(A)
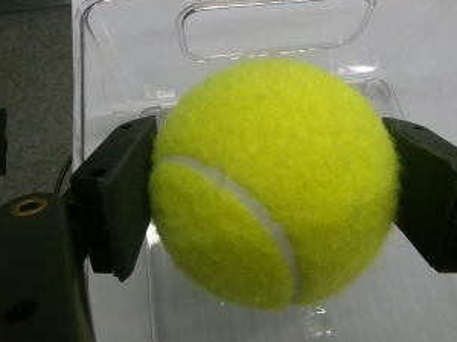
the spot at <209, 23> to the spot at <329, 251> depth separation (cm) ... 14
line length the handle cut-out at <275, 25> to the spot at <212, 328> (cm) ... 18
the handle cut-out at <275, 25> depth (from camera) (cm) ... 21
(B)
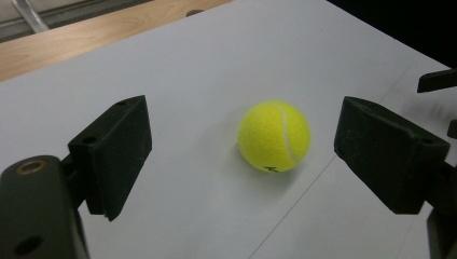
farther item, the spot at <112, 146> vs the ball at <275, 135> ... ball at <275, 135>
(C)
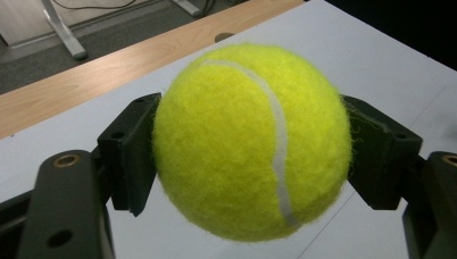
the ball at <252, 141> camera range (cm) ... 7
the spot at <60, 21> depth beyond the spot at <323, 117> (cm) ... 140
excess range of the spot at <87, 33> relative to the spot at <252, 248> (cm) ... 126
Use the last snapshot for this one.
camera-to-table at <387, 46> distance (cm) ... 45
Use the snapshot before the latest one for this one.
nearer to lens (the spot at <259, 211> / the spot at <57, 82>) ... spot at <259, 211>
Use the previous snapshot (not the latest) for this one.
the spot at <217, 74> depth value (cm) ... 31
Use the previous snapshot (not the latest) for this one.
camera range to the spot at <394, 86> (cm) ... 35
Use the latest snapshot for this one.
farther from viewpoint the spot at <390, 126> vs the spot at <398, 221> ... spot at <398, 221>
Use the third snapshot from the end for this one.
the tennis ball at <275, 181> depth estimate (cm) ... 7
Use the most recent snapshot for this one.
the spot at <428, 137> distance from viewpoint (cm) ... 33
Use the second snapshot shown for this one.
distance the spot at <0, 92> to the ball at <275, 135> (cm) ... 28
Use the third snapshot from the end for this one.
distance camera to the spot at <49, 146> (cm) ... 94
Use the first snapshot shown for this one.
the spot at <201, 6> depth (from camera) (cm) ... 14
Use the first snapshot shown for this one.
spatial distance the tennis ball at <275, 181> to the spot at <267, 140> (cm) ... 1
